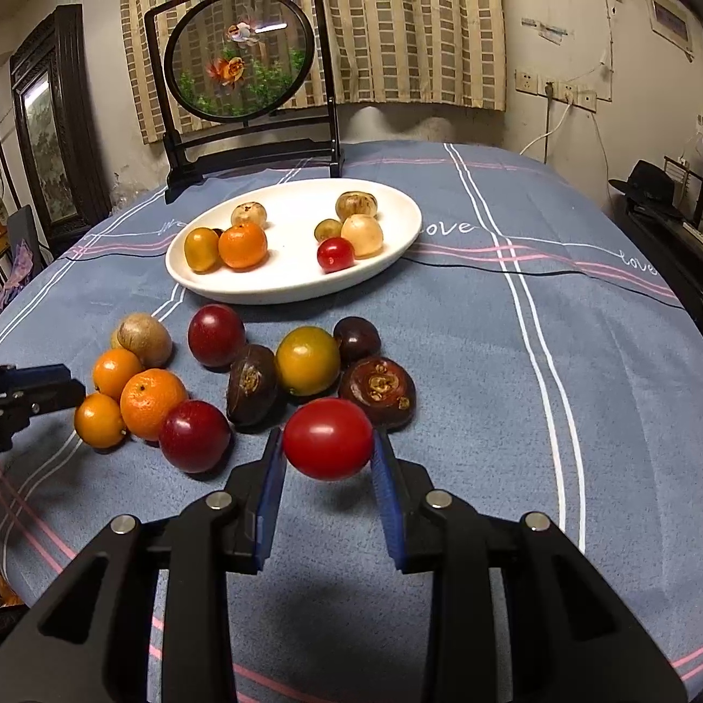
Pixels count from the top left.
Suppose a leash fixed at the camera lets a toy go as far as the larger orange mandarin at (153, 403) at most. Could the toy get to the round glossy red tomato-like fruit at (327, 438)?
yes
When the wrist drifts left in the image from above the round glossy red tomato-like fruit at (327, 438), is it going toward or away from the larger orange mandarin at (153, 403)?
toward
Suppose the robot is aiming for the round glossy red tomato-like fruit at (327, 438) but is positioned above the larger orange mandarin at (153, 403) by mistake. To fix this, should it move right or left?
right
